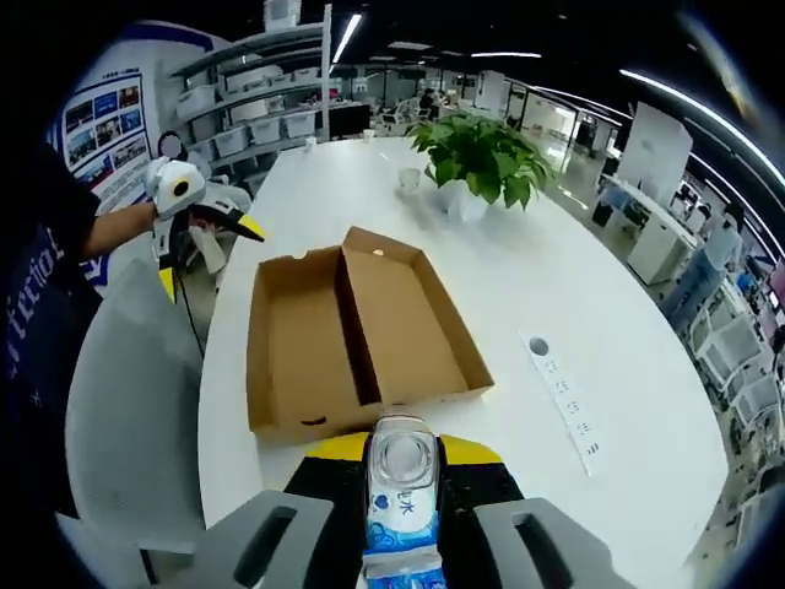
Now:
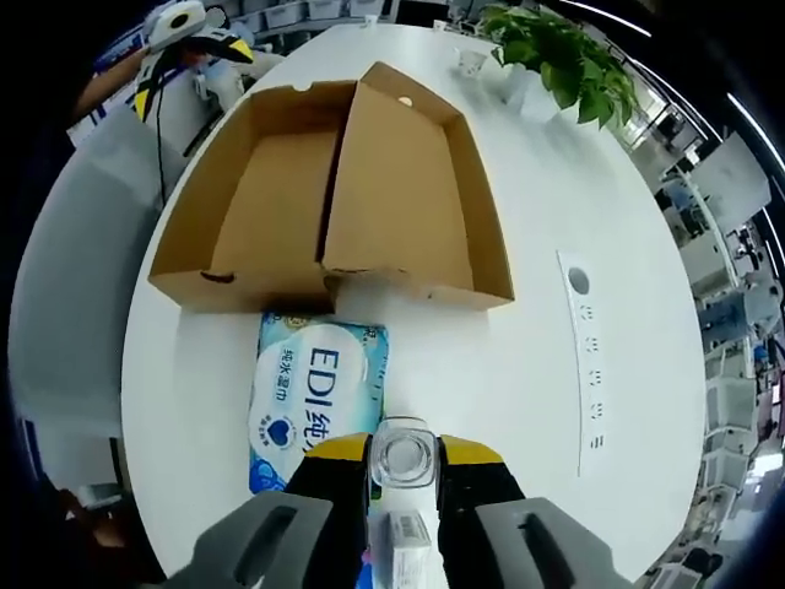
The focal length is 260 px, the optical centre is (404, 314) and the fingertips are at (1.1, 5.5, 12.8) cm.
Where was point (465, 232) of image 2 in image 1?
[449, 347]
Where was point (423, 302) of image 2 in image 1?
[439, 404]
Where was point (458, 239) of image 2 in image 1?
[447, 355]
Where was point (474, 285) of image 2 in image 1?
[467, 386]
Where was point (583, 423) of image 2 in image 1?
[575, 441]
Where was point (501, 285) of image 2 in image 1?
[483, 378]
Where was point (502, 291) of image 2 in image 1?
[486, 382]
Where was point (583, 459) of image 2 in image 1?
[586, 463]
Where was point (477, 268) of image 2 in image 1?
[465, 371]
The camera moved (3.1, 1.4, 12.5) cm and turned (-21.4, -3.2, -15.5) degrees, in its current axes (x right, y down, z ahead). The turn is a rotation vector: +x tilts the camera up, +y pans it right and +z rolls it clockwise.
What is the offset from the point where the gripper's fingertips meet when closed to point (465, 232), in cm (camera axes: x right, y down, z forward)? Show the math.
Same point in image 1: (449, 347)
Lens distortion: too large to triangulate
Depth ≈ 26.6 cm
Right of the camera ≈ 6.6 cm
Down from the camera ≈ -8.9 cm
Offset = (right, down, depth) - fingertips = (6.6, -8.9, 26.6) - (1.1, 5.5, 12.8) = (5.5, -14.4, 13.8) cm
Between the fingers? no
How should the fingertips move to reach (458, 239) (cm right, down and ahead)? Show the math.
Same point in image 1: (447, 355)
Lens distortion: too large to triangulate
Depth ≈ 25.6 cm
Right of the camera ≈ 5.5 cm
Down from the camera ≈ -7.7 cm
Offset = (right, down, depth) - fingertips = (5.5, -7.7, 25.6) - (1.1, 5.5, 12.8) = (4.4, -13.2, 12.8) cm
Between the fingers? no
